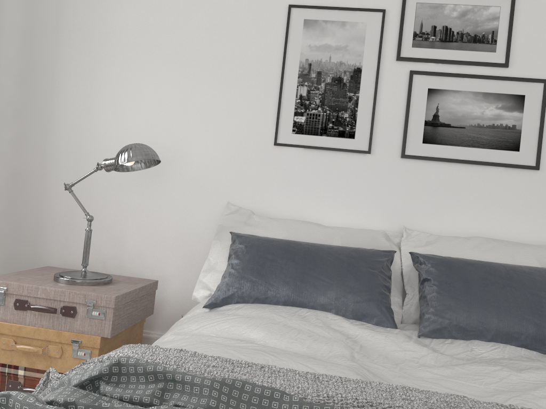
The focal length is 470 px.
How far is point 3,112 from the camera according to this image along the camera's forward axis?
115 inches

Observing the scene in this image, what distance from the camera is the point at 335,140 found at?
8.72 feet

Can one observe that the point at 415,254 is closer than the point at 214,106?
Yes

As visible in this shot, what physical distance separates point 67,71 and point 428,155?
219cm

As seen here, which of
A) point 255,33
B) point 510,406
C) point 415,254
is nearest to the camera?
point 510,406

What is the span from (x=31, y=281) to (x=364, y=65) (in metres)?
2.04

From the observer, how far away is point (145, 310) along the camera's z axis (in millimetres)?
2434

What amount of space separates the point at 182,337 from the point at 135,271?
4.03ft

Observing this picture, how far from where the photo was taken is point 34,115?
9.51 ft

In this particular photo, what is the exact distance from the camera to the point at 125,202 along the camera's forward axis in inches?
111

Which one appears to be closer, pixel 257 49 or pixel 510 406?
pixel 510 406

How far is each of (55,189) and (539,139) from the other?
2776mm

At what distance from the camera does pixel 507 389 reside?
1439 mm

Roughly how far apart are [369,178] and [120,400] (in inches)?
75.7

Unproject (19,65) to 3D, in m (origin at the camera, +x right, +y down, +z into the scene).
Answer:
(-1.56, -0.86, 2.92)

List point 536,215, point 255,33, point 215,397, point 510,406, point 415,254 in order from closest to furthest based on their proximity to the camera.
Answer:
1. point 215,397
2. point 510,406
3. point 415,254
4. point 536,215
5. point 255,33

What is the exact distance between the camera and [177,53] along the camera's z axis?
9.15ft

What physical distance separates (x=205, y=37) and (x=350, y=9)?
33.2 inches

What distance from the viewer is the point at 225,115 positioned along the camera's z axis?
2.75 meters

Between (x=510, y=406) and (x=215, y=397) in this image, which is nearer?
(x=215, y=397)

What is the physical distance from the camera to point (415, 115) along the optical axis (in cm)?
260

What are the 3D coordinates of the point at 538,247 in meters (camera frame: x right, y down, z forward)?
(1.30, 0.21, 2.32)

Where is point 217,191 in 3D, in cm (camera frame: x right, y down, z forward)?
(-32, -8, 274)
